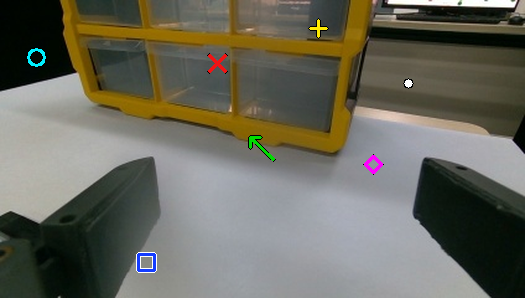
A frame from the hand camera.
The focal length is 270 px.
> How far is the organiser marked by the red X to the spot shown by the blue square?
About 224 millimeters.
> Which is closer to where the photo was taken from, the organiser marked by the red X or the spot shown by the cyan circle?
The organiser marked by the red X.
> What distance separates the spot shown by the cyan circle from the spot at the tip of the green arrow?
About 894 millimeters.
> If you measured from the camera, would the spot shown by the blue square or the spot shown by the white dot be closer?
The spot shown by the blue square.
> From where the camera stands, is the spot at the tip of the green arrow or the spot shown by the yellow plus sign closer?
The spot shown by the yellow plus sign.
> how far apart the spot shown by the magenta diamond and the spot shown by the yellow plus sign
About 149 millimeters.
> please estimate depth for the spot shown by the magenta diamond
About 288 millimeters.
